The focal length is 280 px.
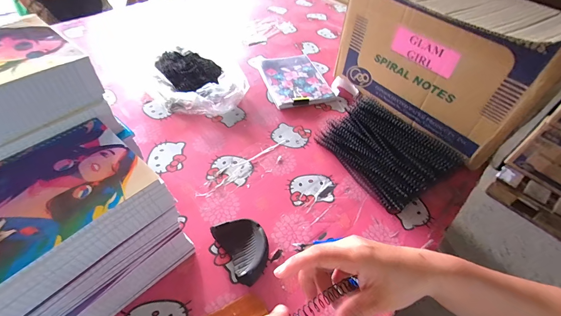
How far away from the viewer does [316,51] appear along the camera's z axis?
87.6 centimetres

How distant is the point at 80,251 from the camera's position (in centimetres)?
28.1

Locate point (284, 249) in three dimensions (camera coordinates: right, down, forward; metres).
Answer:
(0.006, 0.144, 0.443)

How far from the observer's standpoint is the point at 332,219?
481 millimetres

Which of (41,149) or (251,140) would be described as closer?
(41,149)

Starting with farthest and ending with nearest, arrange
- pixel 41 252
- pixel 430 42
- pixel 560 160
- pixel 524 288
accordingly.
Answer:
pixel 560 160 > pixel 430 42 > pixel 524 288 > pixel 41 252

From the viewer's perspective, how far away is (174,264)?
414 mm

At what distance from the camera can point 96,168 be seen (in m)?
0.325

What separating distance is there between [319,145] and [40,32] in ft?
1.575

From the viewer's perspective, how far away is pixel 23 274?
0.249m

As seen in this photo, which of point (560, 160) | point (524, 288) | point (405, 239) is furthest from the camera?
point (560, 160)

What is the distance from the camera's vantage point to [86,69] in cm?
35.0

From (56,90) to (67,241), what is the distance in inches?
7.47

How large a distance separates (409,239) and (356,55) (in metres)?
0.441

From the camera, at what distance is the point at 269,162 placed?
1.836ft

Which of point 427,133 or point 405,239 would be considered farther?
point 427,133

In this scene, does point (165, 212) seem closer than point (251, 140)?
Yes

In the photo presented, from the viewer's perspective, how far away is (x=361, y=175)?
537 millimetres

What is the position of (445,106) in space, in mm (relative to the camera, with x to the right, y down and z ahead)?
(328, -101, 555)

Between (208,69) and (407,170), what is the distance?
0.517 meters

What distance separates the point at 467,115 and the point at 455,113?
21 mm

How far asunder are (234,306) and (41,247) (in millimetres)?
231

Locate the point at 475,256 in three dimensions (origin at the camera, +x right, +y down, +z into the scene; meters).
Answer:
(1.011, 0.508, 1.449)
